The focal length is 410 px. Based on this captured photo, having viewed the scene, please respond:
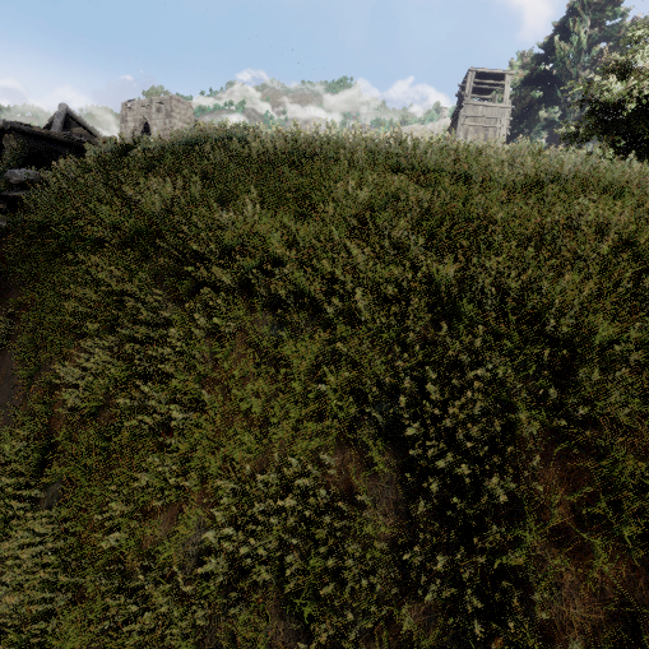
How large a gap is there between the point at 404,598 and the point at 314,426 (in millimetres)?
745

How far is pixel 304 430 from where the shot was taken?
193 centimetres

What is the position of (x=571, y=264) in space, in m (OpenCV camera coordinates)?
(1.10, -0.27, 1.87)

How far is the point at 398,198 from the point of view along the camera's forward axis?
2.64 meters

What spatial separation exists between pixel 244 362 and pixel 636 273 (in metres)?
1.87

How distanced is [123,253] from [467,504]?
8.68 feet

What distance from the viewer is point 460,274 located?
6.53ft

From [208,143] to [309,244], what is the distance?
154 centimetres

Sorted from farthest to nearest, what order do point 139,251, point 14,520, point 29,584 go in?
point 139,251, point 14,520, point 29,584

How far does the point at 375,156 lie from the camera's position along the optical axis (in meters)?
3.05

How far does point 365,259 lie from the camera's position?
216cm

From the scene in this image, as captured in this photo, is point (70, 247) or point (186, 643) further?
point (70, 247)

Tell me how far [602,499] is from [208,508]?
5.39 ft

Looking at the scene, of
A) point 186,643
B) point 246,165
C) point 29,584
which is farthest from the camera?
point 246,165

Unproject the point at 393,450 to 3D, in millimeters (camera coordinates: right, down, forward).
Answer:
(301, 554, 1850)

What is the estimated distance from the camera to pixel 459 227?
7.13ft

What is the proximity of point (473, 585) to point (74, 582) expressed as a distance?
1885 millimetres

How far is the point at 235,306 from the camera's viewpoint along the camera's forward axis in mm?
2397

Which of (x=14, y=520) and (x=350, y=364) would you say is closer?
(x=350, y=364)

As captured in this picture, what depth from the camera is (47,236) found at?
134 inches

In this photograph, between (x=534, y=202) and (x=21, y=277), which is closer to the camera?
(x=534, y=202)

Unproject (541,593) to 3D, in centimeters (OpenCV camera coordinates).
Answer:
(75, 93, 151)

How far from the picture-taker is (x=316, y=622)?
1528mm
